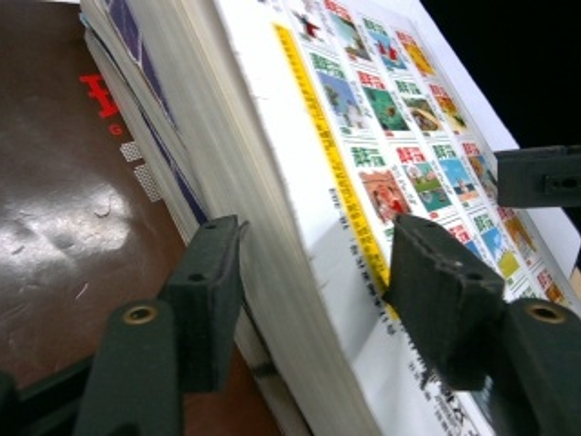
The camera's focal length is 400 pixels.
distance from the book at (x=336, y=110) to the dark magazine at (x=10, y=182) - 10.7 cm
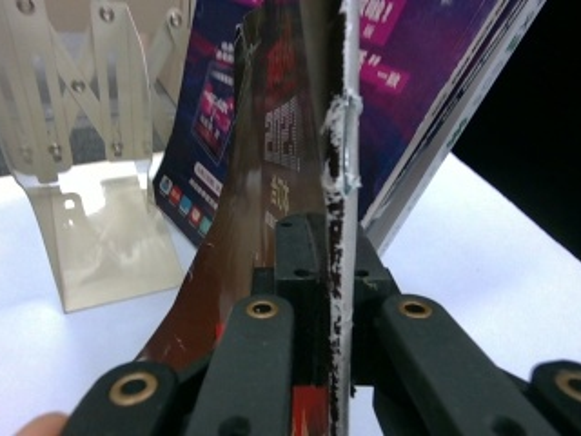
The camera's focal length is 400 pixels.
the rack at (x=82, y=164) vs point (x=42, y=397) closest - point (x=42, y=397)
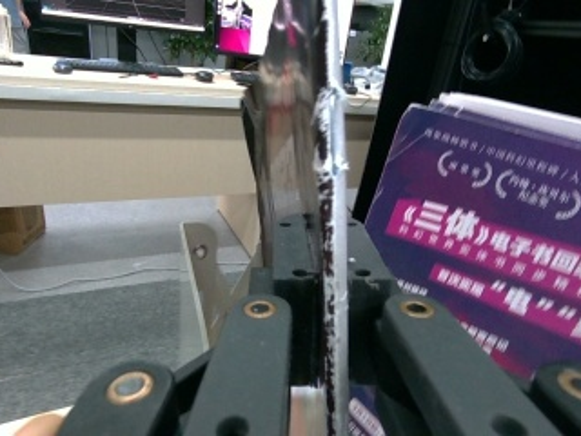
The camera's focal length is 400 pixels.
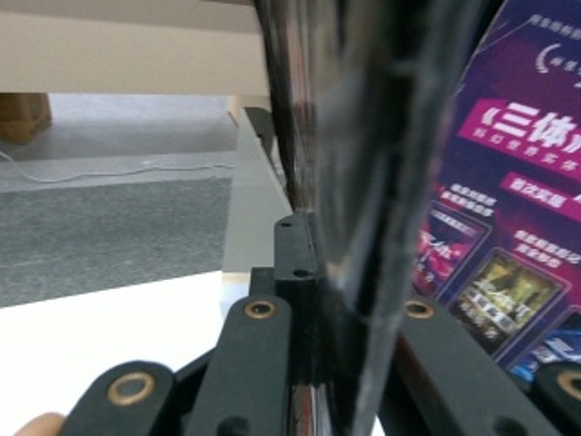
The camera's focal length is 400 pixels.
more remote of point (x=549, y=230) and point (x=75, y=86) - point (x=75, y=86)
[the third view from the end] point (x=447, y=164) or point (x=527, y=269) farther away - point (x=447, y=164)
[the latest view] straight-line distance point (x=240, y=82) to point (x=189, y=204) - 49.3 cm
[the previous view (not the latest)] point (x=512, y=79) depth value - 114.6 cm
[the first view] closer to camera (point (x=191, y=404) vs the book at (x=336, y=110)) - point (x=191, y=404)
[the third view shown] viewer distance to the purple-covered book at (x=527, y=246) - 20.1 cm
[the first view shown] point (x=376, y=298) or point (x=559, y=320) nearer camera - point (x=559, y=320)
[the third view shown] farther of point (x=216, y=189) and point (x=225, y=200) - point (x=225, y=200)
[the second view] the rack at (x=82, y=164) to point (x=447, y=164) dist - 43.8 cm
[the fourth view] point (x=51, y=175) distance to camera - 143.0 cm
